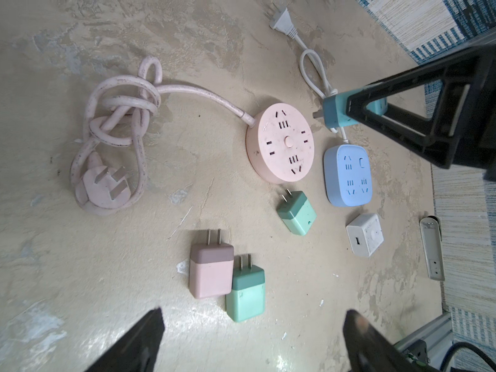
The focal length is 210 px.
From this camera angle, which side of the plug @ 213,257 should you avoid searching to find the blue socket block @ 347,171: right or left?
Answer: Left
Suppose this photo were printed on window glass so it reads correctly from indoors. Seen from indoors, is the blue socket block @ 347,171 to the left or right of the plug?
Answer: Right
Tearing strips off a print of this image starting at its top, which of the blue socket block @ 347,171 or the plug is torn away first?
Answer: The blue socket block
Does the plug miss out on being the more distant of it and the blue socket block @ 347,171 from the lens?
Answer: Yes
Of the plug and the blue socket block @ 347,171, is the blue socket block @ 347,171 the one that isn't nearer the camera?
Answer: Yes
